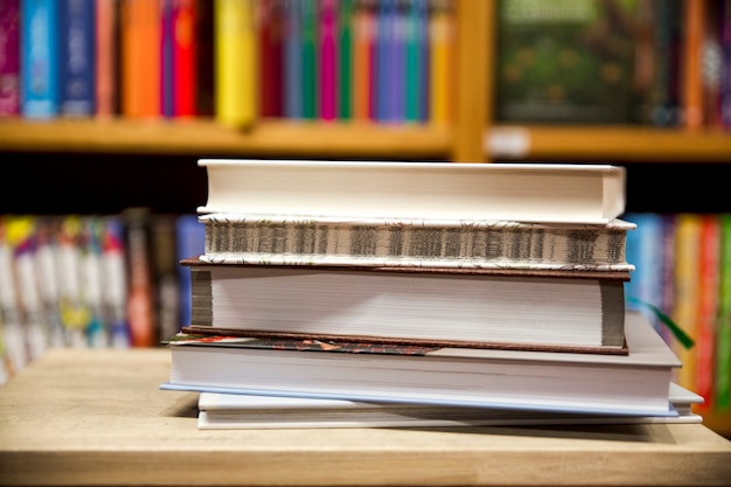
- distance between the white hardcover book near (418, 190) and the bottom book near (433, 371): 92 mm.
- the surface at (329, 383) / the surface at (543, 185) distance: 147 mm.
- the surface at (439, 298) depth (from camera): 592 mm.
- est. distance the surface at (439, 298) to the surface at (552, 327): 59 mm.
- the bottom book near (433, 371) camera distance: 583 mm.
